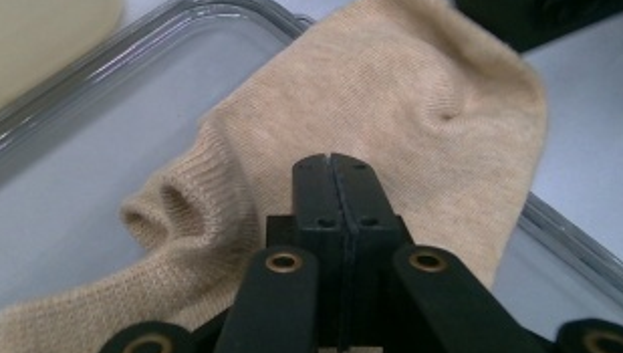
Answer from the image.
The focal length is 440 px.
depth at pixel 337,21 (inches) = 4.2
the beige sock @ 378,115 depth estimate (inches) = 4.0
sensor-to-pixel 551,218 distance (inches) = 5.0
